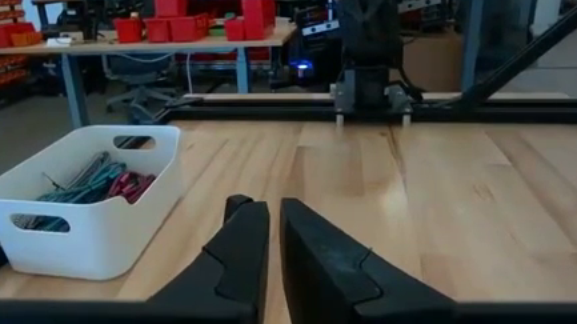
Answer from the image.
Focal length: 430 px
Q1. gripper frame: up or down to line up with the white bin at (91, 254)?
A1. Down

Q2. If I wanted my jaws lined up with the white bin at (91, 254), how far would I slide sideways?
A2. Left by 14.2 cm

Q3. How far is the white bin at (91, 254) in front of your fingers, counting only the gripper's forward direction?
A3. 22.6 cm

